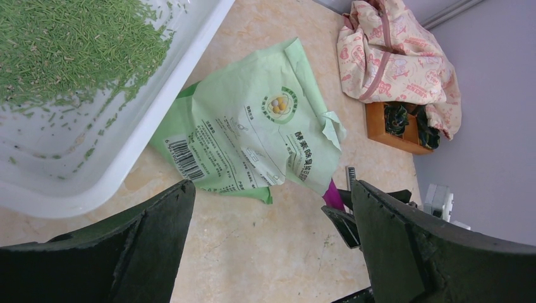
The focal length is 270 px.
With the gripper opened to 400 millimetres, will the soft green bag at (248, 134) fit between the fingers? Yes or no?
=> Yes.
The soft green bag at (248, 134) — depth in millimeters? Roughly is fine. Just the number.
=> 337
